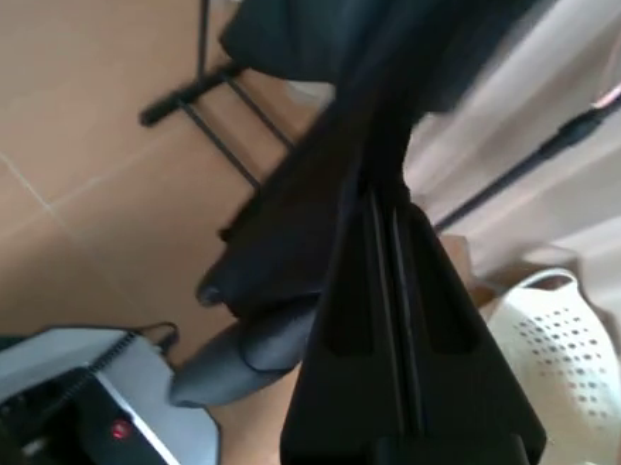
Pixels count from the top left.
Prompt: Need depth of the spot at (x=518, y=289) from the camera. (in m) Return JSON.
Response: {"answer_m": 1.03}

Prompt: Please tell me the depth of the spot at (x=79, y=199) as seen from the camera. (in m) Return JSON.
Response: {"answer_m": 1.17}

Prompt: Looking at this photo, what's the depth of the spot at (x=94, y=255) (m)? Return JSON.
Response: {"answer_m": 1.14}

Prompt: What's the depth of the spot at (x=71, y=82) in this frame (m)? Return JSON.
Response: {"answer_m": 1.26}

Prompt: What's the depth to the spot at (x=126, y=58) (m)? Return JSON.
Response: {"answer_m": 1.31}

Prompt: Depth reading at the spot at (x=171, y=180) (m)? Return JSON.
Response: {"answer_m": 1.24}

